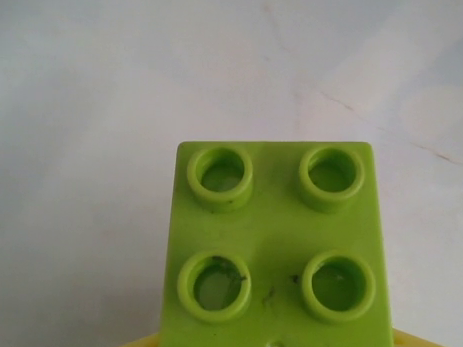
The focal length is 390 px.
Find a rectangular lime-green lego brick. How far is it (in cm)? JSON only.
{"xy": [276, 288], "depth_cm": 5.7}
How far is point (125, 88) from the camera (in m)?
0.174
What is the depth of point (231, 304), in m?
0.056
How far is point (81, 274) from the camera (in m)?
0.142
